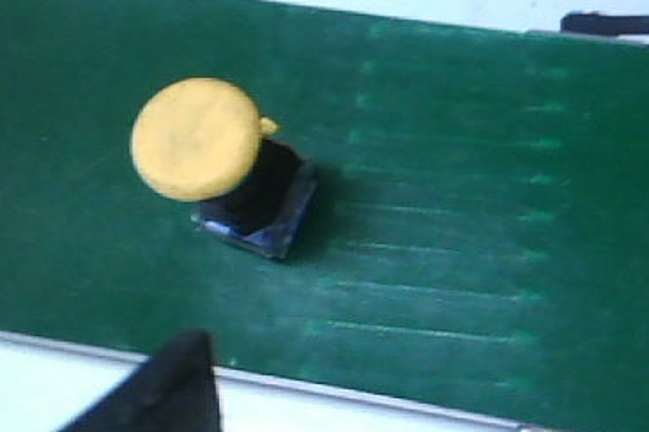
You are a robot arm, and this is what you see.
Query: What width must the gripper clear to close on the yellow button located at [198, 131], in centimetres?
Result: I'd say 3.6 cm.
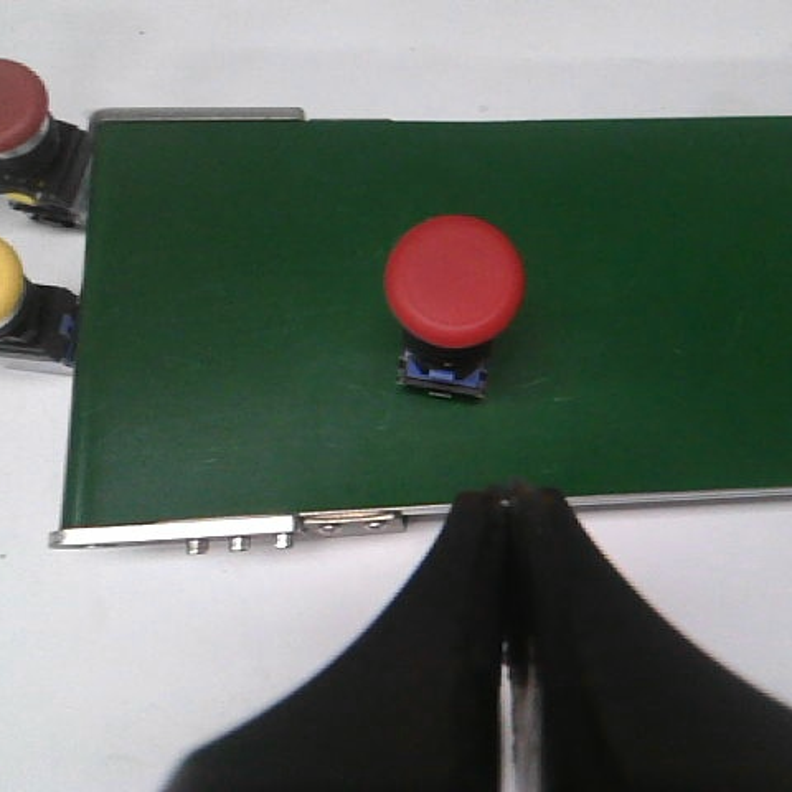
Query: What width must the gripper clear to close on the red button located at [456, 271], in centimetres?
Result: I'd say 4.1 cm.
